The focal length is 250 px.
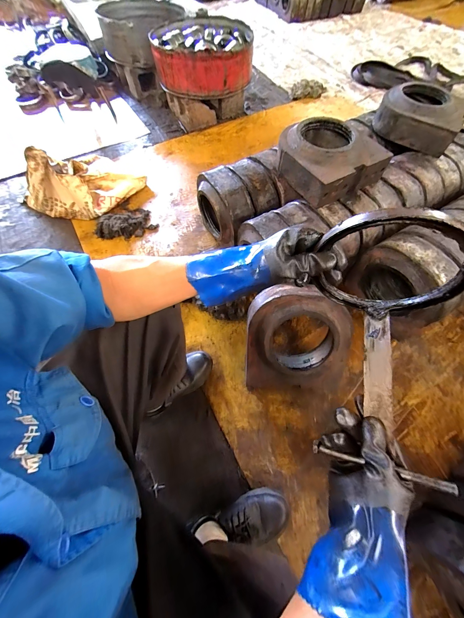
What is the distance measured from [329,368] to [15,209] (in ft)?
5.219

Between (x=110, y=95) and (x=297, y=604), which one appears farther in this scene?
(x=110, y=95)

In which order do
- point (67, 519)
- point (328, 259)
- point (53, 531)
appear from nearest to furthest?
point (53, 531) < point (67, 519) < point (328, 259)

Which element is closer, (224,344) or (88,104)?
(224,344)

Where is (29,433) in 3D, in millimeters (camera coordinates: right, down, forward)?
(-203, 123, 264)

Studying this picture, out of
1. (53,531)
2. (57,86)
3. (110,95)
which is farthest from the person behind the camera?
(110,95)

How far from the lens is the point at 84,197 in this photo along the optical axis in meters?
1.126

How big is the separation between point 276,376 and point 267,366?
4.2cm

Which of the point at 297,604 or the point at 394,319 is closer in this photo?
the point at 297,604

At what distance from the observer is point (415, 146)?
0.910 metres

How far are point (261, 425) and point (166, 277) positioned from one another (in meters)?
0.619

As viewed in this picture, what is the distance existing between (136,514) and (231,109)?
209.7 cm

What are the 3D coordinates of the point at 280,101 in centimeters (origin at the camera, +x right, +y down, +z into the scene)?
(37.5, -157.3, 173.0)

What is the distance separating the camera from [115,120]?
5.468 ft

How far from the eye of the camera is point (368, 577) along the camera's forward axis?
0.858 feet

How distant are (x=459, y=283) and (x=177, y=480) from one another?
80.8 cm

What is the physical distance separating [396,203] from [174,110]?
1.543m

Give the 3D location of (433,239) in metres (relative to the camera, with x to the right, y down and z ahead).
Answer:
(0.621, -0.218, 0.724)

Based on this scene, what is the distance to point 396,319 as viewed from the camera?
0.821 m

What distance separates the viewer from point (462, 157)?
91.7 centimetres

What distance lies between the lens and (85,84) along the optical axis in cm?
141.1

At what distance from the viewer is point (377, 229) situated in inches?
31.50

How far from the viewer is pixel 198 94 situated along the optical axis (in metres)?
1.327
